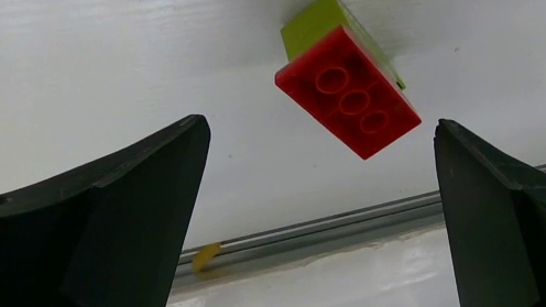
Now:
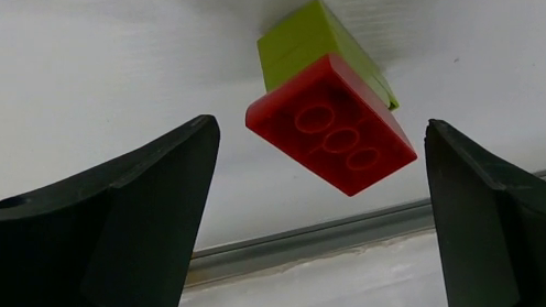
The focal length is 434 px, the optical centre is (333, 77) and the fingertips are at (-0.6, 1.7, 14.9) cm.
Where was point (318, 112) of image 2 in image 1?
[334, 74]
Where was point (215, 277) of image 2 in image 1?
[240, 270]
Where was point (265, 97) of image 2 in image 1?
[290, 63]
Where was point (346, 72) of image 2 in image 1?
[357, 41]
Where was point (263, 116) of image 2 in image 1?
[289, 74]
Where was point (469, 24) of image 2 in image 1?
[466, 16]
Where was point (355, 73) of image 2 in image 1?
[365, 47]
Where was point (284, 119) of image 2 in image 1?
[306, 79]
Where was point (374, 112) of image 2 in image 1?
[382, 76]
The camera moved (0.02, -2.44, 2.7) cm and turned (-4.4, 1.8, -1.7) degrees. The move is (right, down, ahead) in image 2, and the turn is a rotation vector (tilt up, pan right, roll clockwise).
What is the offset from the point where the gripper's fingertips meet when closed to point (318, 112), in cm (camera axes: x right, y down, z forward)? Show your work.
In image 1: (334, 74)
Lens distortion: small
Without the rotation = (334, 74) rotated by (4.4, -1.8, 1.7) degrees = (321, 40)
Shift in y = 40 - 112 = -72 px
Pixels from centre = 40 - 77 = -37 px
Depth = (focal length × move down - pixels from centre × move ahead) / shift = (434 × (-2.44) - (-37) × 2.7) / (-72) = (-1058.96 - (-99.9)) / (-72) = -959.06 / (-72) = 13.3 cm
Right of the camera = (x - centre x) × depth / focal length = (318 - 333) × 13.3 / 434 = -0.5 cm
Down from the camera = (y - centre y) × depth / focal length = (112 - 77) × 13.3 / 434 = 1.1 cm
From the fingertips = (right, down, depth) - fingertips = (-0.5, 1.1, 13.3) - (-0.6, 1.7, 14.9) = (0.1, -0.6, -1.6) cm
Would closing now pinch that exact spot? maybe
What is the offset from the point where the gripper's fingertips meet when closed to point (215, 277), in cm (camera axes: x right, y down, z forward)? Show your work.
In image 1: (240, 270)
Lens distortion: small
Without the rotation = (240, 270) rotated by (4.4, -1.8, 1.7) degrees = (224, 230)
Shift in y = 230 - 277 = -47 px
Pixels from centre = 230 - 77 = 153 px
Depth = (focal length × move down - pixels from centre × move ahead) / shift = (434 × (-2.44) - 153 × 2.7) / (-47) = (-1058.96 - 413.1) / (-47) = -1472.06 / (-47) = 31.3 cm
Right of the camera ≈ -8.6 cm
Down from the camera ≈ 14.6 cm
From the fingertips = (right, down, depth) - fingertips = (-8.6, 14.6, 31.3) - (-0.6, 1.7, 14.9) = (-8.0, 12.9, 16.4) cm
Would closing now pinch that exact spot? no
